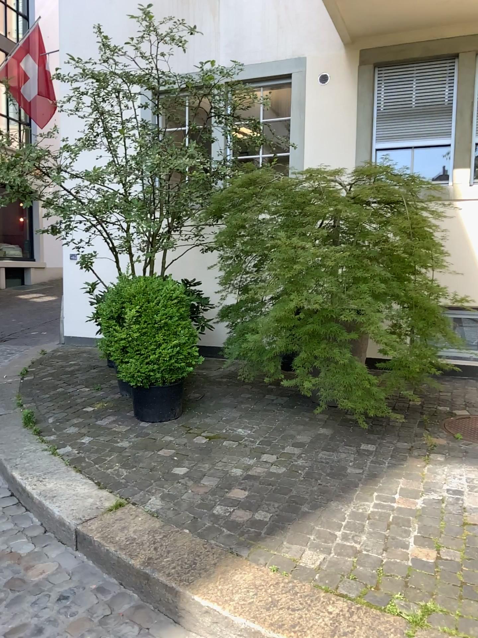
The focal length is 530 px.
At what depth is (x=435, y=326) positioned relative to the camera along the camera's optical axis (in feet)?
12.3

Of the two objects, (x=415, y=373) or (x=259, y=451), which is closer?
(x=259, y=451)

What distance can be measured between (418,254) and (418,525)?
187 cm

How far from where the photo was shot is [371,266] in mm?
3564

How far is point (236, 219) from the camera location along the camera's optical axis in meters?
3.79

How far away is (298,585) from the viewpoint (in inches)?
80.3

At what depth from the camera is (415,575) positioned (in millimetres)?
2098

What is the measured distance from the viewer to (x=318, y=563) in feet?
7.12

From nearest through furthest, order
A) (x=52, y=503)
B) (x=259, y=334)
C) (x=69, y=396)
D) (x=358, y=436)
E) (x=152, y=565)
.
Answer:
(x=152, y=565)
(x=52, y=503)
(x=358, y=436)
(x=259, y=334)
(x=69, y=396)

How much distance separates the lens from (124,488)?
9.30ft

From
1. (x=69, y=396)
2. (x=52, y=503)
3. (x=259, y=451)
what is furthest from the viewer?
(x=69, y=396)

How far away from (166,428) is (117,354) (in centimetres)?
64

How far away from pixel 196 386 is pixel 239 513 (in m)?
2.26

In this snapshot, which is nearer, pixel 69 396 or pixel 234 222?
pixel 234 222

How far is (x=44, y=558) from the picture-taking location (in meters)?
2.41

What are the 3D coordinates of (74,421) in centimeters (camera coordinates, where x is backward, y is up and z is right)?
(-389, -76, -121)

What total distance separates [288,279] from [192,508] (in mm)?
1621

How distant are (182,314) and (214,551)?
2015 mm

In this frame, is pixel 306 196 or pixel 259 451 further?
pixel 306 196

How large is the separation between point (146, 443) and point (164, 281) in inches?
47.7

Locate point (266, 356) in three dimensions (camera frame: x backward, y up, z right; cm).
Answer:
(-402, -30, 20)

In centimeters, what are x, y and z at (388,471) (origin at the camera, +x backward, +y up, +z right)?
(-302, -87, 84)

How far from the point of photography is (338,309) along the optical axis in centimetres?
355
